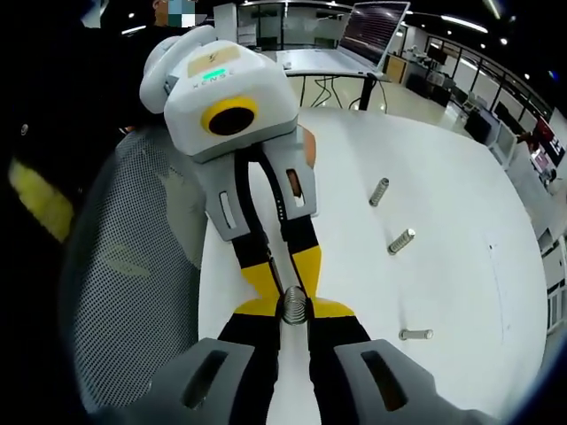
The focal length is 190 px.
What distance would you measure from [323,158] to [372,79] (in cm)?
25.5

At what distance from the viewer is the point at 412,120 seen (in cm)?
48.6

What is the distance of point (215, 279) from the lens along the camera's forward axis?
0.740 feet

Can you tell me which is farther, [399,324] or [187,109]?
[399,324]

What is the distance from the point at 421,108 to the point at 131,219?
3.996m

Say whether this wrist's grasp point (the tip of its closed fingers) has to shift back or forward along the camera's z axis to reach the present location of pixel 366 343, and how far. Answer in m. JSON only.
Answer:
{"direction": "back", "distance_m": 0.071}

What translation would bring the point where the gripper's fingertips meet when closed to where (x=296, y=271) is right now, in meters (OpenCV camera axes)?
(0.000, -0.022, 0.007)

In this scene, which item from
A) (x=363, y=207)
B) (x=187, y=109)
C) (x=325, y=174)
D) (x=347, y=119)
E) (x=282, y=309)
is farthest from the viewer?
(x=347, y=119)

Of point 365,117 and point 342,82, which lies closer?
point 365,117

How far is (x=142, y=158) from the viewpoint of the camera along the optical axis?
0.609 feet

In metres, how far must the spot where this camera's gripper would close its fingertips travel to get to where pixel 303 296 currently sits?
0.006

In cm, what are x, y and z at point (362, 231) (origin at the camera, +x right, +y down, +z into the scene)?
(10.7, 2.3, 26.6)

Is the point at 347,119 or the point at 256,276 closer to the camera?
the point at 256,276

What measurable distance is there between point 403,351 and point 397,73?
16.740 feet

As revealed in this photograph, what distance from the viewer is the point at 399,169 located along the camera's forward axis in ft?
1.130

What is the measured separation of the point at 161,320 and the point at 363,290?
10.44 inches

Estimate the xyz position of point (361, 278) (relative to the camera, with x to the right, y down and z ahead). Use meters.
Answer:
(0.094, 0.083, 0.228)

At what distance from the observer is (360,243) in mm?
256

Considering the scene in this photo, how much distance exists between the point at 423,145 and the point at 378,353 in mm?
555

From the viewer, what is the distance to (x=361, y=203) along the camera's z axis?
294 millimetres

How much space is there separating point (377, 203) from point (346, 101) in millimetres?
2498

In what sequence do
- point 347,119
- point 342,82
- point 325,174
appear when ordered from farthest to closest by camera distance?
point 342,82 > point 347,119 > point 325,174

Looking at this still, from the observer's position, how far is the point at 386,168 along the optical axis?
0.343m

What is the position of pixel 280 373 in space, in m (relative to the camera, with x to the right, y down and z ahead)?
(-0.013, 0.184, 0.163)

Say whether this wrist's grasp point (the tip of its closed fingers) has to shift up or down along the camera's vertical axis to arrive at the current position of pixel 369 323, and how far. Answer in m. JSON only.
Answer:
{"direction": "down", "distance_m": 0.074}

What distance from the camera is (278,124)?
8.6cm

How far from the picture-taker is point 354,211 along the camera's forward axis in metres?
0.285
